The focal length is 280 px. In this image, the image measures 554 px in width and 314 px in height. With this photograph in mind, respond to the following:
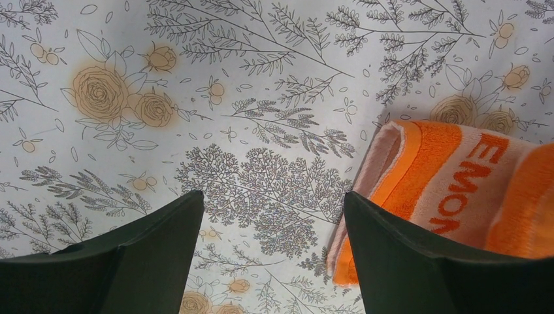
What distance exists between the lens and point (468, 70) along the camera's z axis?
0.709ft

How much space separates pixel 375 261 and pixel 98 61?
224 mm

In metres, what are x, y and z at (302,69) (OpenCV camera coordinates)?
(0.018, -0.067, 0.212)

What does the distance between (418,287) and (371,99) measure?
0.571 feet

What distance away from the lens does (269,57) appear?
0.208 meters

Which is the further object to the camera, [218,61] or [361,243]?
[218,61]

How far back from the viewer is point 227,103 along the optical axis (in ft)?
0.716

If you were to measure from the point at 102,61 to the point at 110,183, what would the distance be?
0.099m

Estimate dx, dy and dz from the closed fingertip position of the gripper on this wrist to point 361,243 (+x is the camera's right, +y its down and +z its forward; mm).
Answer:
(38, 16, -30)

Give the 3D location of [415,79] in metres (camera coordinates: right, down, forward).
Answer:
(0.106, -0.062, 0.217)

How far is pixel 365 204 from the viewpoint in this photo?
0.391 feet

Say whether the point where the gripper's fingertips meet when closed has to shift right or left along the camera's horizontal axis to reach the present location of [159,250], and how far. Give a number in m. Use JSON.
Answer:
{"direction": "left", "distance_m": 0.037}

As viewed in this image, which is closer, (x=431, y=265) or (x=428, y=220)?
(x=431, y=265)

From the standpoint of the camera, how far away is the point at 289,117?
224 millimetres

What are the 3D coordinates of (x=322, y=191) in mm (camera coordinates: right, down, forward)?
(39, 29, 248)

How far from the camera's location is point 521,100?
0.743 feet

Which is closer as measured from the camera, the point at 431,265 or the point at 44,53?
the point at 431,265

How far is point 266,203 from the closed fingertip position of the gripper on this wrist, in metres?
0.103

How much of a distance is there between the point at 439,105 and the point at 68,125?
0.296m

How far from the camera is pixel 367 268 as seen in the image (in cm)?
11.2

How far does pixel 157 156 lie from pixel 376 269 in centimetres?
19.2

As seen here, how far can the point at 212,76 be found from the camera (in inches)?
8.31

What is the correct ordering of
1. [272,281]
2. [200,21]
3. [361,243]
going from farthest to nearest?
[272,281], [200,21], [361,243]

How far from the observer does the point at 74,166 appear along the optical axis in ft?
0.759

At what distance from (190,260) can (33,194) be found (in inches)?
8.09

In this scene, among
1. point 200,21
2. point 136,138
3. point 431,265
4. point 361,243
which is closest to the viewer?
point 431,265

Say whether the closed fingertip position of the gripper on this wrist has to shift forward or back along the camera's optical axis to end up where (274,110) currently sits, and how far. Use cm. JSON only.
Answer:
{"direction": "forward", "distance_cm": 7.3}
